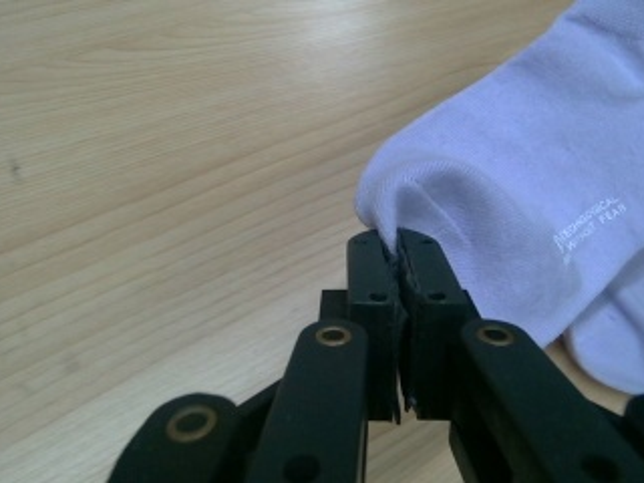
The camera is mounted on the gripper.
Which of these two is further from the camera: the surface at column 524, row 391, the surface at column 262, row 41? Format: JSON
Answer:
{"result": "surface at column 262, row 41"}
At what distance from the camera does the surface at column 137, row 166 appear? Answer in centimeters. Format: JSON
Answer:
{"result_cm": 21.4}
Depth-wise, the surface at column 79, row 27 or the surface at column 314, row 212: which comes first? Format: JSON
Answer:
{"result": "surface at column 314, row 212"}
